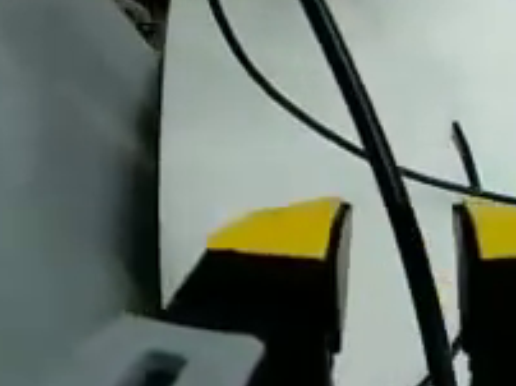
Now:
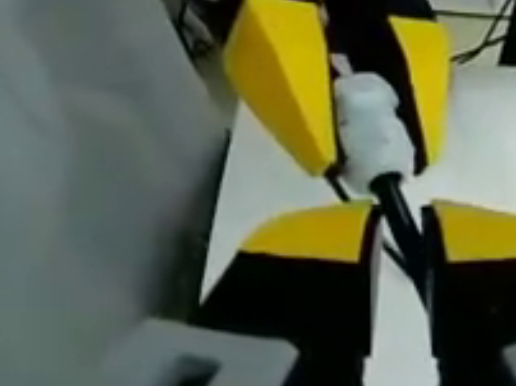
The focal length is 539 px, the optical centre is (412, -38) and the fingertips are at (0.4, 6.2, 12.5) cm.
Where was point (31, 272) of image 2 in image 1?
[4, 204]
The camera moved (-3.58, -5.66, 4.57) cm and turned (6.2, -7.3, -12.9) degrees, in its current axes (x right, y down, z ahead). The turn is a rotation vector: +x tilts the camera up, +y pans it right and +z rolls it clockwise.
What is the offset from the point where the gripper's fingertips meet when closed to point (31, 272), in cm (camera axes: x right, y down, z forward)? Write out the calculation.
Match in image 1: (4, 204)
Lens distortion: too large to triangulate
Depth by eye ≈ 20.9 cm
Right of the camera ≈ -21.5 cm
Down from the camera ≈ 17.5 cm
From the fingertips = (right, down, depth) - fingertips = (-21.5, 17.5, 20.9) - (0.4, 6.2, 12.5) = (-21.9, 11.3, 8.4) cm
Between the fingers? no
